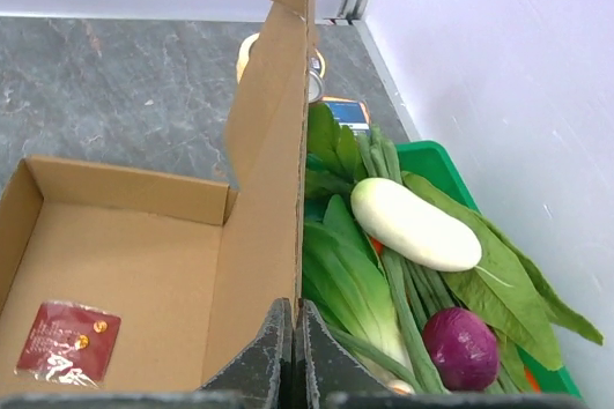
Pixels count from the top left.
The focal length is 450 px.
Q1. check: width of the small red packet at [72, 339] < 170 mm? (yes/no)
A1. Yes

